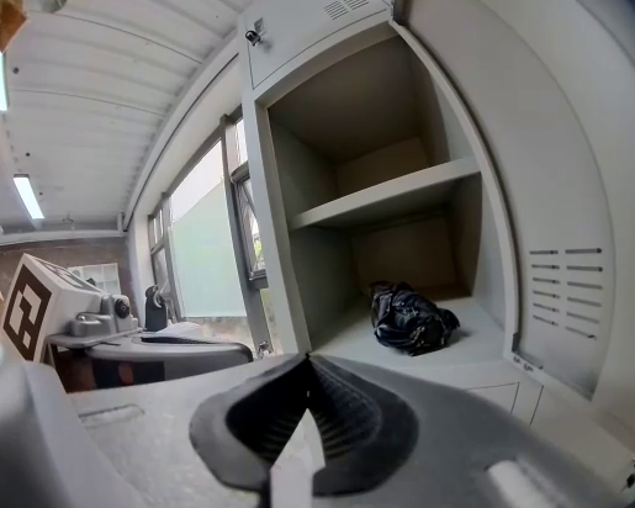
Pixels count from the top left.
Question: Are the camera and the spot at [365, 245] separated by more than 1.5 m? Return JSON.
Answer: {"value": false}

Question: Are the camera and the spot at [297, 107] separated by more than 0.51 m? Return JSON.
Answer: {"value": false}

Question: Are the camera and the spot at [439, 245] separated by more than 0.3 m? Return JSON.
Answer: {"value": true}

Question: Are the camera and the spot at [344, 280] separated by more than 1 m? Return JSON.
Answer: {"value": false}

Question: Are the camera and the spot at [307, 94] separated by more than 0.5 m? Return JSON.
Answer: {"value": false}

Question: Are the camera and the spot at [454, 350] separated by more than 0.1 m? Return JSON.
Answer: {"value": true}

